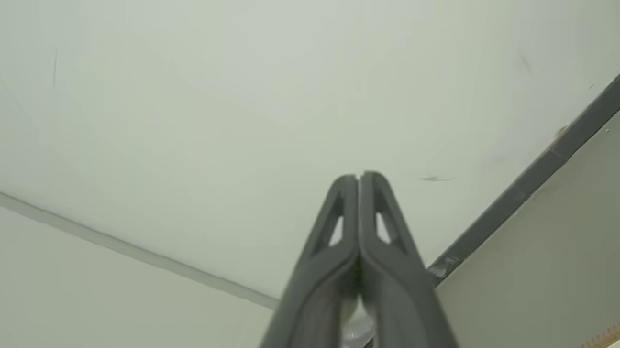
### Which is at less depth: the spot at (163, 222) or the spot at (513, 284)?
spot at (513, 284)

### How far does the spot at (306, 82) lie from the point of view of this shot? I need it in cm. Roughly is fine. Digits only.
77

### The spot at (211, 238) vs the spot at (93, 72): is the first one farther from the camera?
Yes

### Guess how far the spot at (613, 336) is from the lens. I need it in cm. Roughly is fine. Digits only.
43

